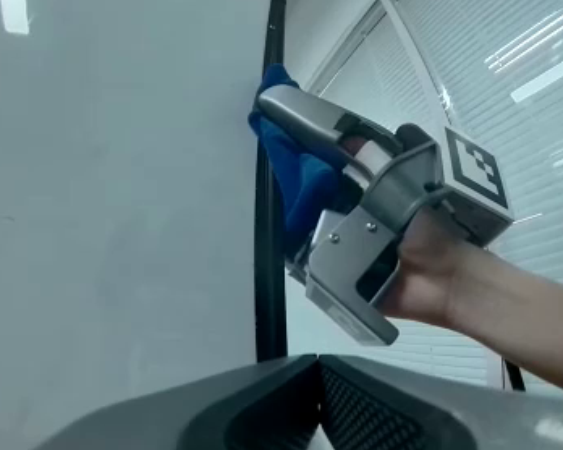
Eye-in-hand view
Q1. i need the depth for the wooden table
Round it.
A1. I can't tell, because I don't see any wooden table.

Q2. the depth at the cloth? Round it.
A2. It's about 0.16 m away.

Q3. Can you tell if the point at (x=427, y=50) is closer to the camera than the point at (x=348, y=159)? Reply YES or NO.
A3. NO

